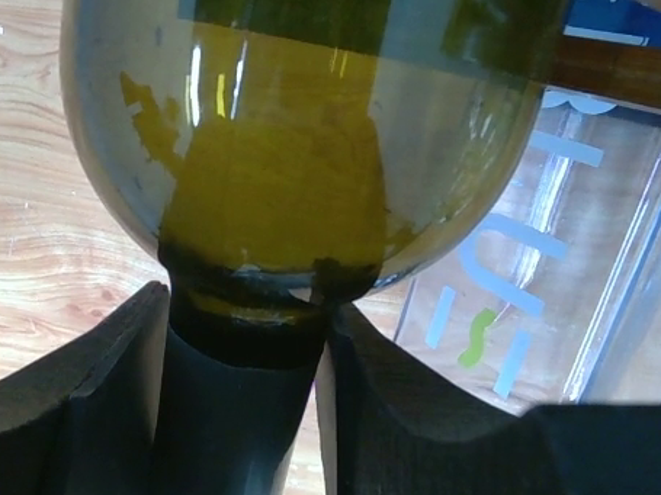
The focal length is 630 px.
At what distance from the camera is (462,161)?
10.2 cm

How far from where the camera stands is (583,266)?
256 millimetres

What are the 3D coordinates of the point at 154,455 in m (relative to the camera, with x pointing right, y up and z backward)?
(-0.034, -0.040, -0.121)

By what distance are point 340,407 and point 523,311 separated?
0.186m

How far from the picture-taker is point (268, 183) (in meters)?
0.093

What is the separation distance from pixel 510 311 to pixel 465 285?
0.021 meters

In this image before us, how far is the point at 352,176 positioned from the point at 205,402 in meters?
0.051

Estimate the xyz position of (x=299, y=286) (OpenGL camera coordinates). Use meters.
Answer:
(-0.005, -0.006, -0.104)

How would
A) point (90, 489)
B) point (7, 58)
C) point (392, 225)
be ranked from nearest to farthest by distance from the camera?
1. point (90, 489)
2. point (392, 225)
3. point (7, 58)

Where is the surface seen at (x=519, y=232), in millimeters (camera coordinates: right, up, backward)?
(74, 6, -256)

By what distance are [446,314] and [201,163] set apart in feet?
0.626

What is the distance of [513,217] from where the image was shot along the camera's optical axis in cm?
25.4

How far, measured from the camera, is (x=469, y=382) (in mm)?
274

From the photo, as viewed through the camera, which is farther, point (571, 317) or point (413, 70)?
point (571, 317)

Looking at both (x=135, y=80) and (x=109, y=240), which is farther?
(x=109, y=240)

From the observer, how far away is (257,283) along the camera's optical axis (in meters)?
0.103

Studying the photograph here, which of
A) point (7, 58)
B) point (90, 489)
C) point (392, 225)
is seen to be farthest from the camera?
point (7, 58)

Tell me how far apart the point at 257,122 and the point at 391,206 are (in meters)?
0.025

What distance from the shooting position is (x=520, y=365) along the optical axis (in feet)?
0.884

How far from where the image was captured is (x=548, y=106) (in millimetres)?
239

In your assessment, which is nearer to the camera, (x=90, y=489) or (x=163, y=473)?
(x=90, y=489)

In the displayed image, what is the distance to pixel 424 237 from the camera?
0.351 ft

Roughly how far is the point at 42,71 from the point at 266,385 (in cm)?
21.0
